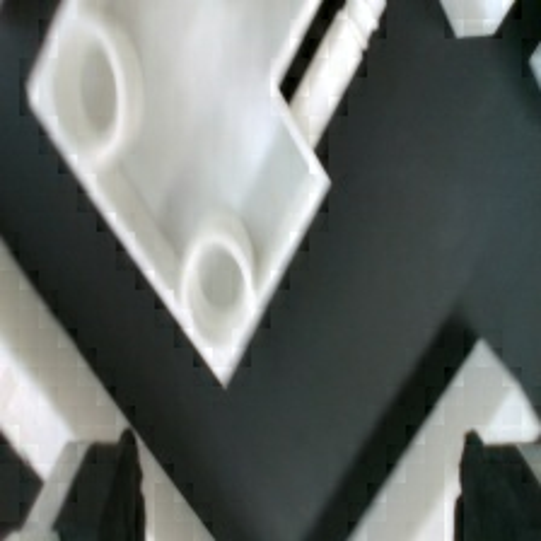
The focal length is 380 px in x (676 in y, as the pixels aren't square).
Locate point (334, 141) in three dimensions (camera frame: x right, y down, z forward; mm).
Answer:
(30, -35, 189)

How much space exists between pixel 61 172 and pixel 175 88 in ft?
0.20

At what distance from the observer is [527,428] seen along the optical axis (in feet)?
0.60

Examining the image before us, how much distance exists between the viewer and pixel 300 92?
17.1 centimetres

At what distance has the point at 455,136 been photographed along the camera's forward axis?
0.625 ft

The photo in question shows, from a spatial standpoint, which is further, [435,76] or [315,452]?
[315,452]

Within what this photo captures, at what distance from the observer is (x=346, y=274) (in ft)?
0.66

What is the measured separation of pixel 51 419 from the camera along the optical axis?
0.18 m

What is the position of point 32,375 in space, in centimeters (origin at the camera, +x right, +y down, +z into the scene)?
(-10.9, 2.8, 17.3)

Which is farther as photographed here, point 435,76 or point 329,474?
point 329,474

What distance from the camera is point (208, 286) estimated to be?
197mm

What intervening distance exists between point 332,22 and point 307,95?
25mm

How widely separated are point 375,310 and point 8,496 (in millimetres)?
212

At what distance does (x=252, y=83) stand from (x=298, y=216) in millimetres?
42

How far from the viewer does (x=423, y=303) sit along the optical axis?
205 millimetres

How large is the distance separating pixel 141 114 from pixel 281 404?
0.11m

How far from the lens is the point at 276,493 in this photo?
0.22m

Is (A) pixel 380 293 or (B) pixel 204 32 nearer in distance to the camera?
(B) pixel 204 32

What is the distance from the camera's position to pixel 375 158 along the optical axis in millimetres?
191

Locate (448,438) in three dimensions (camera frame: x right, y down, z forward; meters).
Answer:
(0.086, 0.048, 0.189)

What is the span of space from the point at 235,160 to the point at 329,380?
0.08 m
